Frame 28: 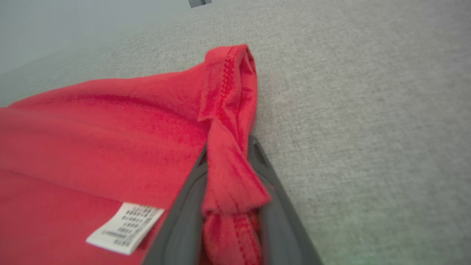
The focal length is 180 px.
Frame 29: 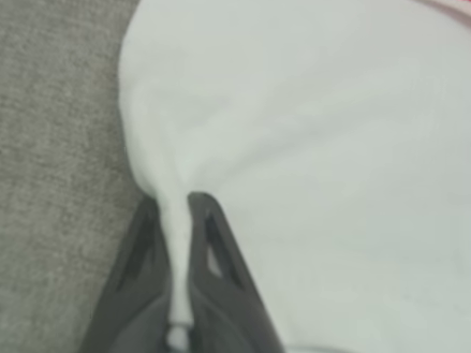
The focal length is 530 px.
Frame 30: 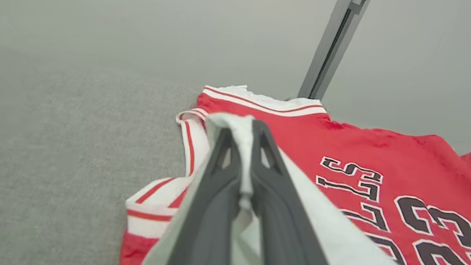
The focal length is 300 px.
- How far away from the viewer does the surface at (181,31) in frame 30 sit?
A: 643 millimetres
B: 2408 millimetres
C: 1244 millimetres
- A
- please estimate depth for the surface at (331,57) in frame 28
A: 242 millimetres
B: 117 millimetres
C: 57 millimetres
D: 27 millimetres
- B
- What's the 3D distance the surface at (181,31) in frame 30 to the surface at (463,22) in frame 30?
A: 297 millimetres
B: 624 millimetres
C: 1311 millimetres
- B
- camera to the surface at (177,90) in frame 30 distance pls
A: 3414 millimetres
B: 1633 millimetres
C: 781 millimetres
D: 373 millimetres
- D
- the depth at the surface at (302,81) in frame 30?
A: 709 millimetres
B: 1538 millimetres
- A
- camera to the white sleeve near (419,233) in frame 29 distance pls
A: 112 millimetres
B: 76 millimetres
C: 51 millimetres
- A
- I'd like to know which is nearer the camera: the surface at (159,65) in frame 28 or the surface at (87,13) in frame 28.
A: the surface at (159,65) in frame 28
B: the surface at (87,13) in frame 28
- A
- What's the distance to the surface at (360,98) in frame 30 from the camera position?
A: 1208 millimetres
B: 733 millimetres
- B
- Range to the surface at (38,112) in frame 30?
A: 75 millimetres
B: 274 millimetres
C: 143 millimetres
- B
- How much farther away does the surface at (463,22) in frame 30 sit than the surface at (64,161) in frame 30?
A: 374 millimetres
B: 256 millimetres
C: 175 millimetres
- A
